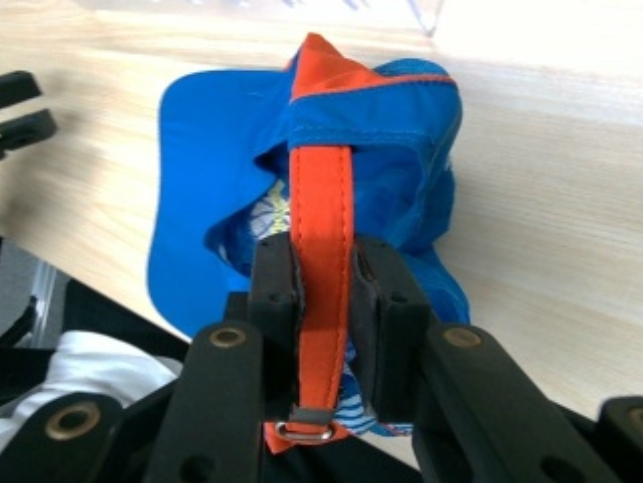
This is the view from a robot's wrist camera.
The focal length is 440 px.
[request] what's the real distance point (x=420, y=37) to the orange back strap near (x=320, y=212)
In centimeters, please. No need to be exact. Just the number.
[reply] 18
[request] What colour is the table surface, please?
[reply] The table surface is a light, pale wood colour.
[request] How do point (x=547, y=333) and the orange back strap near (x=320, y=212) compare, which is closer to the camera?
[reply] orange back strap near (x=320, y=212)
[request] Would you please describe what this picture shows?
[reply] A black gripper is holding the orange strap of a blue cap above a light wooden surface, with some white fabric visible at the lower left.
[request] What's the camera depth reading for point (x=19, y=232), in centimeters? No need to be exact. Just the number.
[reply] 40
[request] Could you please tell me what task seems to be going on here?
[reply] Gripping a cap by its strap
